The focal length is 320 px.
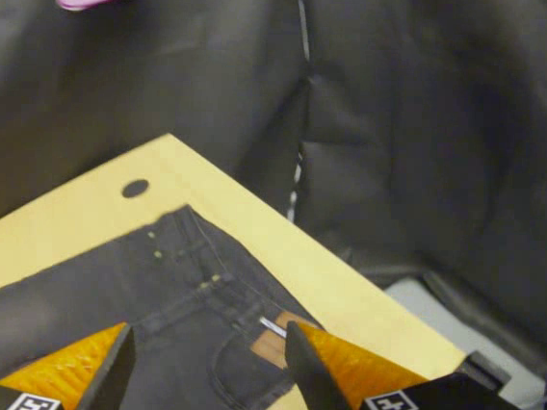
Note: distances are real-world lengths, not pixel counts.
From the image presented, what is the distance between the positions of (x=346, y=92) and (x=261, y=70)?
254 millimetres

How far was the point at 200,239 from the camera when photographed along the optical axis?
36.8 cm

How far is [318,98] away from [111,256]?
28.42 inches

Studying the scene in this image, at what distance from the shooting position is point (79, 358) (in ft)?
0.291

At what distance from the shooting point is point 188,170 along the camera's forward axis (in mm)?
510

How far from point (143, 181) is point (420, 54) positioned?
76.8cm

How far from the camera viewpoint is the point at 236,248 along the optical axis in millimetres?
358

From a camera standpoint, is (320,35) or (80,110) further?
(320,35)

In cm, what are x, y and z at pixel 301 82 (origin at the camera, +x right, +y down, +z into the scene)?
(9.2, -37.9, 79.1)

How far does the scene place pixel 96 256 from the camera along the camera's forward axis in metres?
0.352

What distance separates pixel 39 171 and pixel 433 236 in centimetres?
115.9

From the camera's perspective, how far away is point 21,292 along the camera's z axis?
11.68 inches

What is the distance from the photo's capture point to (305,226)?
3.769 ft

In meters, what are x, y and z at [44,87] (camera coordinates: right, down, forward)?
(-0.360, -0.225, 0.366)

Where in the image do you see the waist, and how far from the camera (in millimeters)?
[206, 273], 328 millimeters

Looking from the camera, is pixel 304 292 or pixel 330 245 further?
pixel 330 245

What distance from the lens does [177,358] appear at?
0.816 feet

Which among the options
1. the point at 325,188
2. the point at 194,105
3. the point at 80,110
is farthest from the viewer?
the point at 325,188
